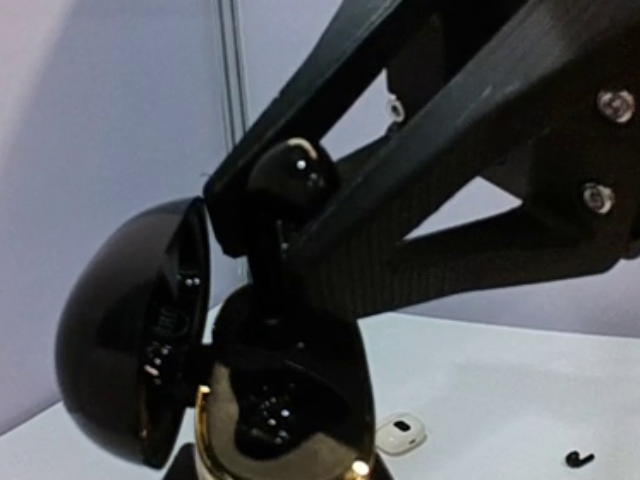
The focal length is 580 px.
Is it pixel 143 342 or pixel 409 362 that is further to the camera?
pixel 409 362

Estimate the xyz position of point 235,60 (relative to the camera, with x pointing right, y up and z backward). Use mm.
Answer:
(-140, 300, -942)

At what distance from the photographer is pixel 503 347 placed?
75.7cm

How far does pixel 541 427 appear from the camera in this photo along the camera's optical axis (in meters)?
0.587

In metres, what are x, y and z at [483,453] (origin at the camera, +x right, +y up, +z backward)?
(0.168, -0.221, -0.562)

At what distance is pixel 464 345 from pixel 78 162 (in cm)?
56.3

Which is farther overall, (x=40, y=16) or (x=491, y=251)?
(x=40, y=16)

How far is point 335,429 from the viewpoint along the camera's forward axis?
0.261ft

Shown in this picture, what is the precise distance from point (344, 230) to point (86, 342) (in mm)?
43

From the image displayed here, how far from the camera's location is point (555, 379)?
0.669m

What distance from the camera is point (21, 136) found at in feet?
2.001

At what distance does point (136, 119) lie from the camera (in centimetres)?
78.0

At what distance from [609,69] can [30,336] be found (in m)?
0.710

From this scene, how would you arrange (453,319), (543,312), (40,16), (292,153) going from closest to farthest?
(292,153) → (40,16) → (543,312) → (453,319)

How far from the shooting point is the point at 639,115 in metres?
0.094

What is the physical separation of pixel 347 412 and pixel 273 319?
20 mm

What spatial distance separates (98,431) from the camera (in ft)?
0.279

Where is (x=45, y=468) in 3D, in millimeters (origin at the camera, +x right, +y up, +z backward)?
(-290, -258, -558)

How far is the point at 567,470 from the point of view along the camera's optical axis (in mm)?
515

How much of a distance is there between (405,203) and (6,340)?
2.176ft

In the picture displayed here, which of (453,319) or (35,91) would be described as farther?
(453,319)

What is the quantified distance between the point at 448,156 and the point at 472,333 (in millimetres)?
762

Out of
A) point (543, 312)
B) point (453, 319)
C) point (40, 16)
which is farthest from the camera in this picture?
point (453, 319)
